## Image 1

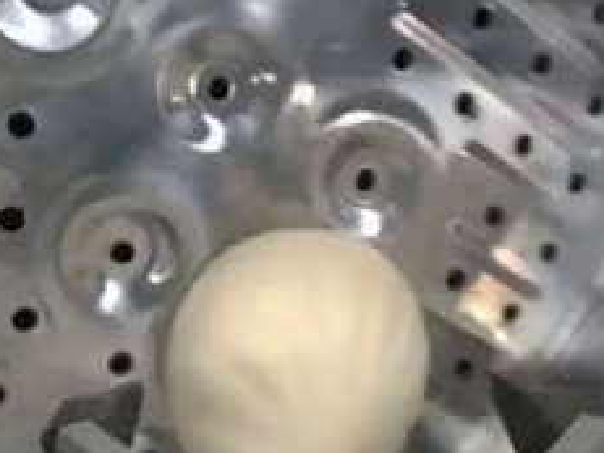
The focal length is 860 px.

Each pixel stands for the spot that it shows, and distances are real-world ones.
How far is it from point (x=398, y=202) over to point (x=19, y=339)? 0.114 m
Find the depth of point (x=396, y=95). 0.247 m
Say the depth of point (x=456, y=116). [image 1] 0.255 m
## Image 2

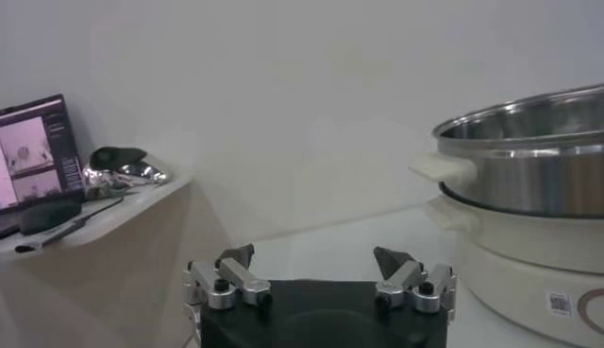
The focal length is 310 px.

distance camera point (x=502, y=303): 0.352 m
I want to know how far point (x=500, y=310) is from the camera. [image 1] 0.276 m
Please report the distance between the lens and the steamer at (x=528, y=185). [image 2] 0.280 m
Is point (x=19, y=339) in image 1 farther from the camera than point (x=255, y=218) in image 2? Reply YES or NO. NO
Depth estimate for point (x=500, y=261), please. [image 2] 0.340 m
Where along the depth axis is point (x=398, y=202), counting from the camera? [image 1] 0.256 m
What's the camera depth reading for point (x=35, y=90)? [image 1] 0.218 m
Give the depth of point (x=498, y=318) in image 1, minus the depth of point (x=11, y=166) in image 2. -0.467 m
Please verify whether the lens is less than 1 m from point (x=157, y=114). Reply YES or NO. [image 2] YES
